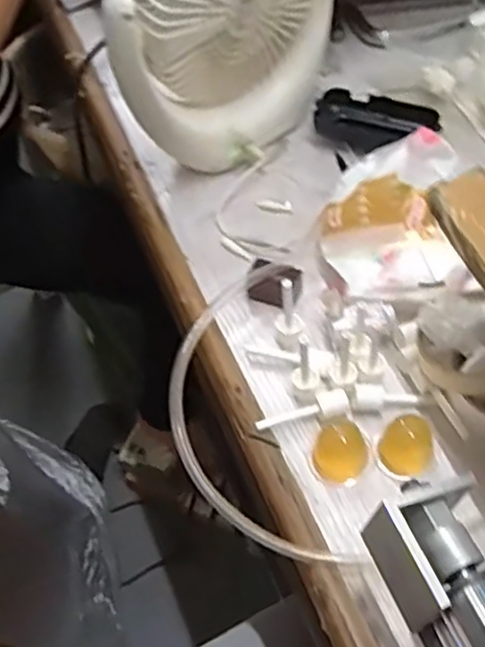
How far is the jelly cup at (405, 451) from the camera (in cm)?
45.0
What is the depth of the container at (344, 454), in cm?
45.8
